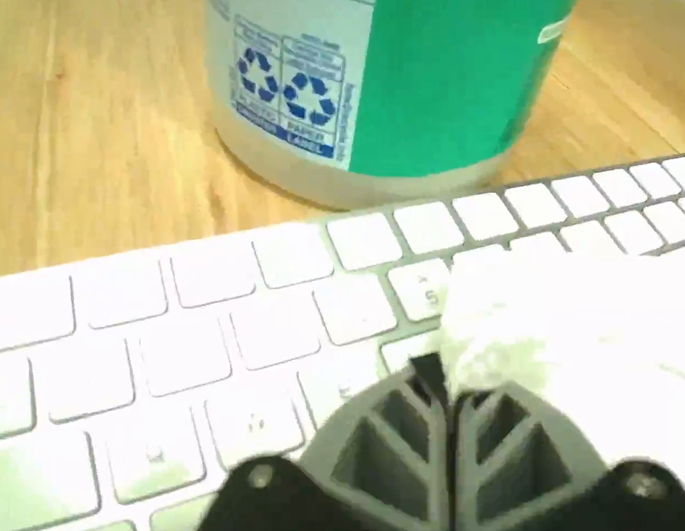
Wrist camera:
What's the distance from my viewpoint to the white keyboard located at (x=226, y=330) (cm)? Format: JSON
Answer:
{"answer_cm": 12.1}
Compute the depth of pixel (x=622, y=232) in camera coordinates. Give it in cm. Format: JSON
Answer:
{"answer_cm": 15.6}
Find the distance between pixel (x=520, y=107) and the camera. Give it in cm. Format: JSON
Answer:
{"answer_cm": 14.8}
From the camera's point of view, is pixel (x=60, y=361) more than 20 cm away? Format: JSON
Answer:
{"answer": false}
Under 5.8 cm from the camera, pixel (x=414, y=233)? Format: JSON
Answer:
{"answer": false}
